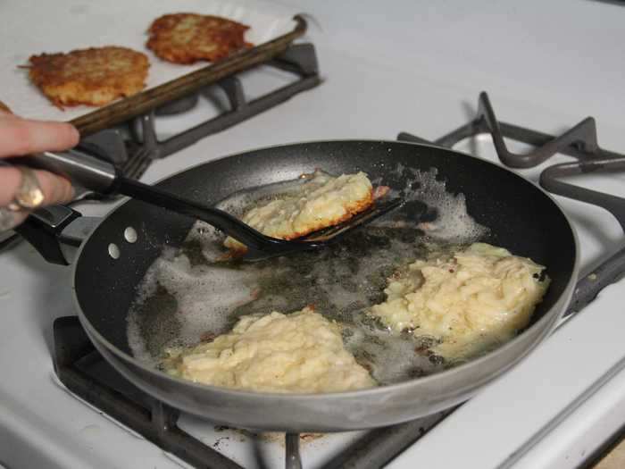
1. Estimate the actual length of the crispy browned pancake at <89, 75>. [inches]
3.9 in.
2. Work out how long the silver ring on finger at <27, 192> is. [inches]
0.8 in.
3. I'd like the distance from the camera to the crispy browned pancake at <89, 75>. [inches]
40.3 in.
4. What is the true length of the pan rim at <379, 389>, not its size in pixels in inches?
10.2 in.
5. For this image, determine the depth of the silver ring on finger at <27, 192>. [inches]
24.3 in.
